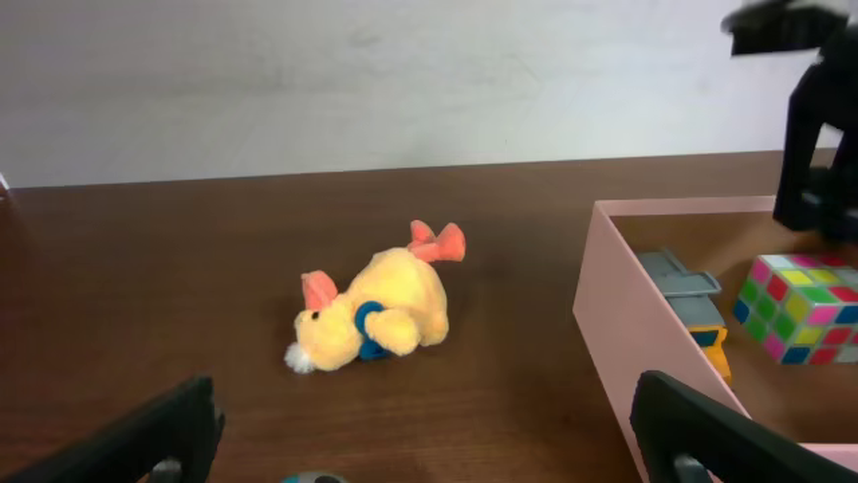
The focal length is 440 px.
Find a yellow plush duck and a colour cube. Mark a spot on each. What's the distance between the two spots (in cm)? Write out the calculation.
Yellow plush duck: pixel (370, 322), depth ≈ 29.5 cm
Colour cube: pixel (797, 303), depth ≈ 29.2 cm
Gap across the image ≈ 28.9 cm
Depth gap = 29.5 - 29.2 = 0.3 cm
Total distance = sqrt(gap across the image^2 + depth gap^2) = sqrt(28.9^2 + 0.3^2) = 28.9 cm
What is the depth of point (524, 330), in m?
0.345
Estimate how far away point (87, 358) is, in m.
0.336
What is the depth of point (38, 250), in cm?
47.3
